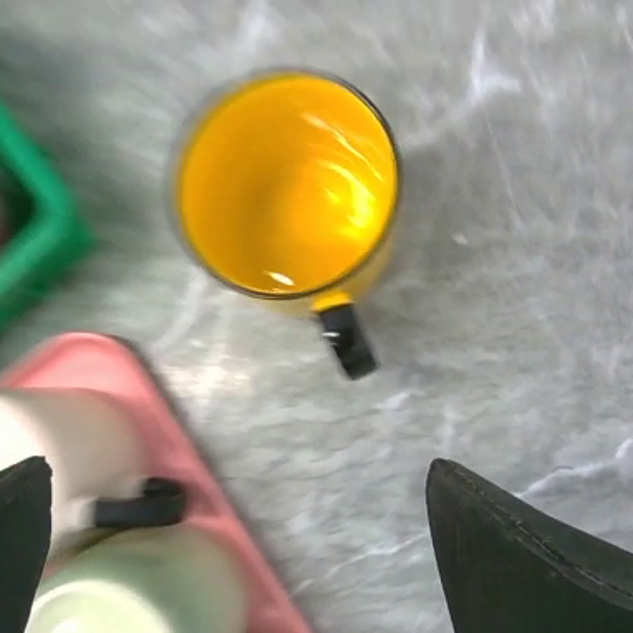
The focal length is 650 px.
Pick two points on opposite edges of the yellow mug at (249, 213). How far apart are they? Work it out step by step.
Real size ≈ 8.4 cm
Edges: (173, 203), (390, 233)
Size in pixels = sqrt((390 - 173)^2 + (233 - 203)^2) = 219 px
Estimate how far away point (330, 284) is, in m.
0.24
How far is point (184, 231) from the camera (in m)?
0.25
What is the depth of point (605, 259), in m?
0.30
